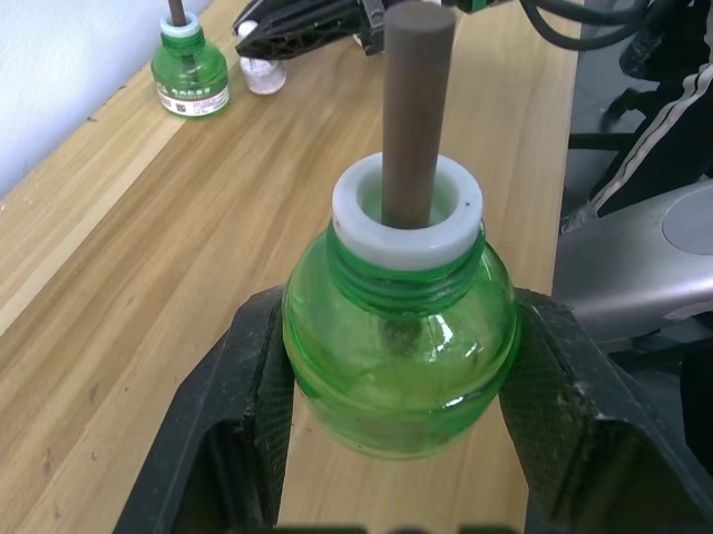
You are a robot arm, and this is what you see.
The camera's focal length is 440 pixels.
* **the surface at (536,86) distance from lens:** 32.6 centimetres.
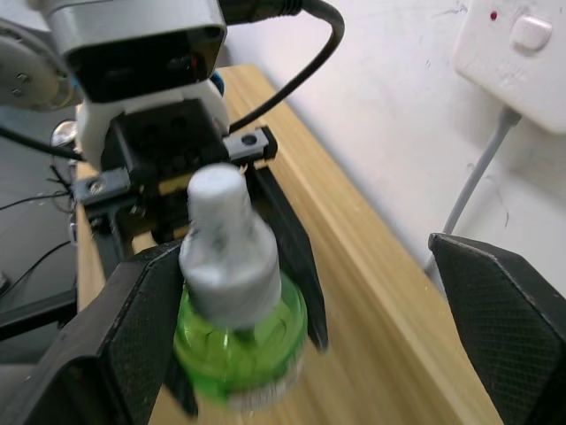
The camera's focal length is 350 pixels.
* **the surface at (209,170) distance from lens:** 7.6 centimetres.
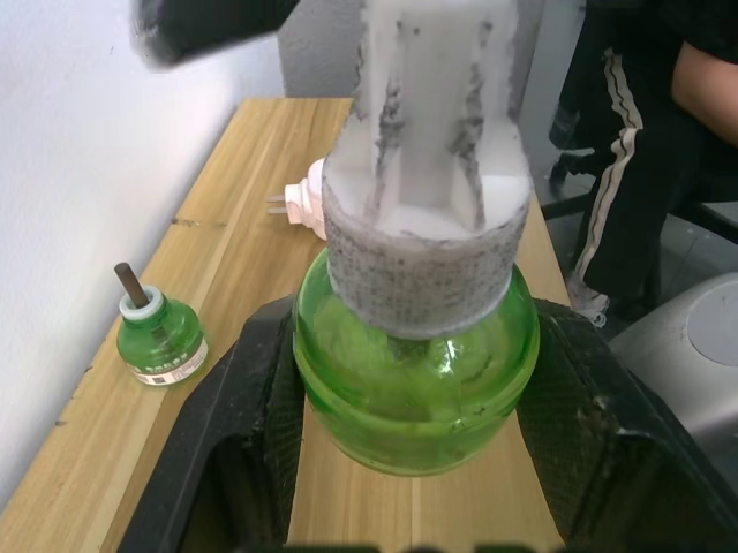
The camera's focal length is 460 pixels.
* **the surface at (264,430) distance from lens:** 5.9 centimetres.
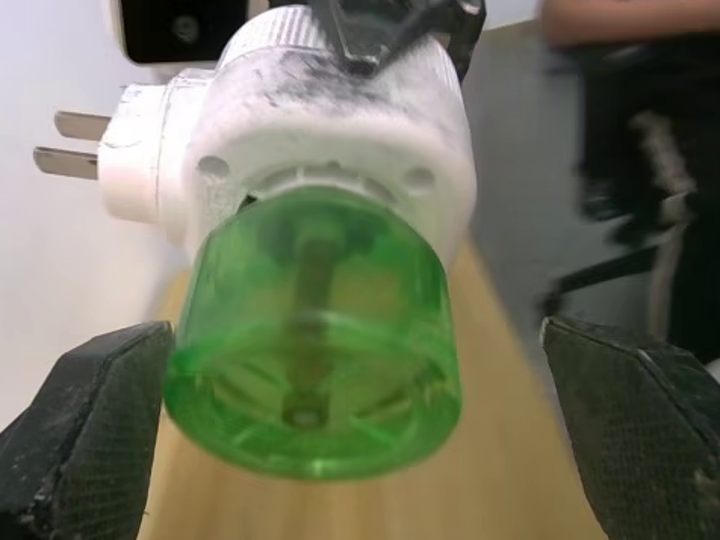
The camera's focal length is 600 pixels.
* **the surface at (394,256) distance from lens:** 9.5 centimetres.
